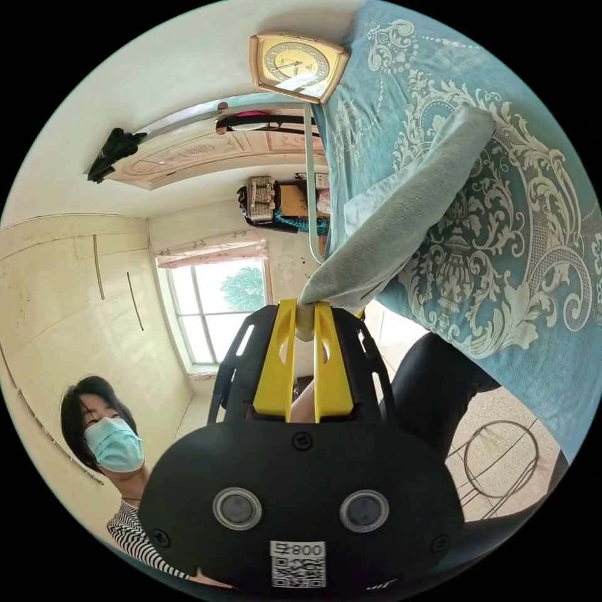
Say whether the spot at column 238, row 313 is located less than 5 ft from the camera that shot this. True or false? false
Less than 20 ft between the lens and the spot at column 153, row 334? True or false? true
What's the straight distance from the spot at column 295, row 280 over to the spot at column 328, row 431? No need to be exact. ~9 ft
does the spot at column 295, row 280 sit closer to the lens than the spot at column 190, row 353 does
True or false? true
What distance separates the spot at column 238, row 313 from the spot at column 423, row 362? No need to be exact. ~10 ft
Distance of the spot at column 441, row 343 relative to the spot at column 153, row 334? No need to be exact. ~12 ft
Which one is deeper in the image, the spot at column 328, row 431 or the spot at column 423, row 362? the spot at column 423, row 362
